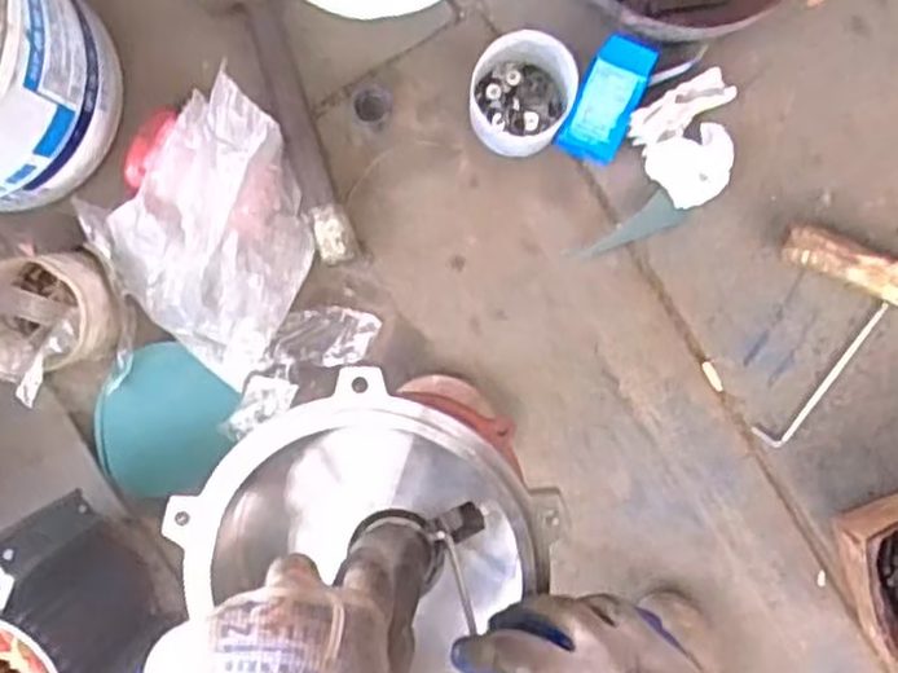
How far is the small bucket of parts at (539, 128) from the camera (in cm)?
91.3
